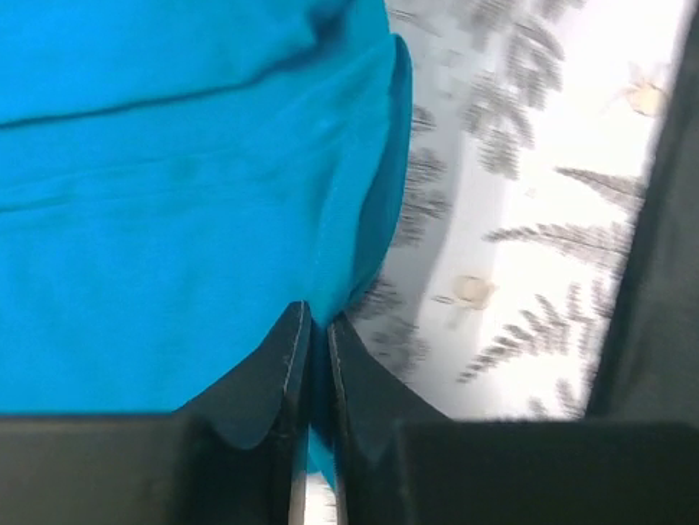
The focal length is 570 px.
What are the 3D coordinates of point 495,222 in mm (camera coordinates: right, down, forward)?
(43, -12, 171)

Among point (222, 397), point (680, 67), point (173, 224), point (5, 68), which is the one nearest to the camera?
point (222, 397)

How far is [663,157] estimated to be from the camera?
161 mm

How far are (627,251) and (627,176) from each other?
0.070 feet

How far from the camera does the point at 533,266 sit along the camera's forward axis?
16.7cm

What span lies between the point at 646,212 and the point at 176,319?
14.8 centimetres

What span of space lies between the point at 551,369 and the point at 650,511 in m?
0.141

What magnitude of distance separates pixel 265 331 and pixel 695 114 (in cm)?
13.9

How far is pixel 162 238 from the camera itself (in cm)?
19.1

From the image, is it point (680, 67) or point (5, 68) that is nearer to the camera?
point (680, 67)

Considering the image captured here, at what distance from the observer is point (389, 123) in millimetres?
166

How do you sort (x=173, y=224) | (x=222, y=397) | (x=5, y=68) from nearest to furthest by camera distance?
(x=222, y=397), (x=173, y=224), (x=5, y=68)

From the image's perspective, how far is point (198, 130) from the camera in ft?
0.630

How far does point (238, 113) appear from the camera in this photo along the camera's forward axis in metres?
0.189

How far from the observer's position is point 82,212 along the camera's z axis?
0.197 meters

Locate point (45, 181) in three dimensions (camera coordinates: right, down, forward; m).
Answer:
(-0.112, -0.030, 0.201)

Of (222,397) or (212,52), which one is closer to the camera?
(222,397)

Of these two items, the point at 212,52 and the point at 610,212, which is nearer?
the point at 610,212

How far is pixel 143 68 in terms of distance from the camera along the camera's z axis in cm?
19.6

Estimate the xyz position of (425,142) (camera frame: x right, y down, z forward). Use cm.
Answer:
(2.4, -3.8, 17.7)

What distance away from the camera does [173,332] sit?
18.8 centimetres

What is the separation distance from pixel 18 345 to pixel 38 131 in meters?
0.080

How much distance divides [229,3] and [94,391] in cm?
14.1
